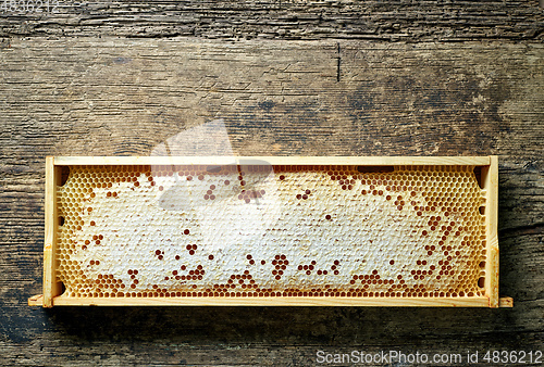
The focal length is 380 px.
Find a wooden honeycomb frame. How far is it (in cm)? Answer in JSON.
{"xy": [280, 296], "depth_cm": 38.2}
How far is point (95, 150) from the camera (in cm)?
42.0
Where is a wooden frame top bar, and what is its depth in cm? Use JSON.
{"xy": [273, 160], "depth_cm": 37.4}
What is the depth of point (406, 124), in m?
0.422
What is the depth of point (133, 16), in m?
0.425
